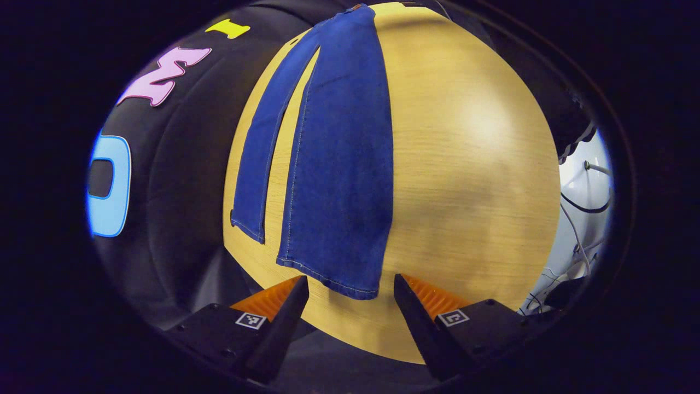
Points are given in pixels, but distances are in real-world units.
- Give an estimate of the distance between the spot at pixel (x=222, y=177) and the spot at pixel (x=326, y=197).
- Straight line: 19.8 inches.
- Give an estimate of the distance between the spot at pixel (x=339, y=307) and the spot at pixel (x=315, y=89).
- Straight line: 15.9 inches.
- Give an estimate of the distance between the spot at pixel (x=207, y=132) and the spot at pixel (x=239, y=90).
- Straight line: 9.4 inches.
